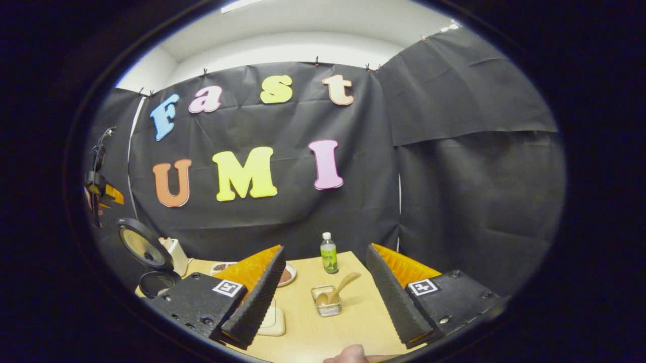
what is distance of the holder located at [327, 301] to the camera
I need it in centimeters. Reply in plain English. The holder located at [327, 301] is at a depth of 36.4cm.
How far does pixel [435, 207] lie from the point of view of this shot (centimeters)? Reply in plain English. The camera is separated from pixel [435, 207] by 74.9cm.
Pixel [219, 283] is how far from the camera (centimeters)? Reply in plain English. The depth of pixel [219, 283] is 6.2cm.
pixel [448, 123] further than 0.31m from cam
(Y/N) Y.
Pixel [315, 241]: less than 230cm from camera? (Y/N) Y.
